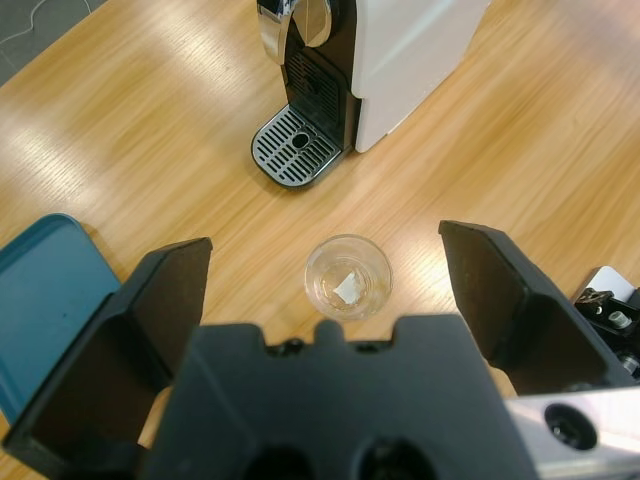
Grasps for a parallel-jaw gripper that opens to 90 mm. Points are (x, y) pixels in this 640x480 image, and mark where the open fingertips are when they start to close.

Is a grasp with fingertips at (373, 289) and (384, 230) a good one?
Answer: Yes

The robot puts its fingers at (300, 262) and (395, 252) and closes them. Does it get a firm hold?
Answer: Yes

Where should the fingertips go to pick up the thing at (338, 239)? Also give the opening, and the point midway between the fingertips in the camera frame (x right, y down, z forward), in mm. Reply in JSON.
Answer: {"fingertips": [[357, 267], [360, 232]], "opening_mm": 34, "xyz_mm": [30, -9, 272]}

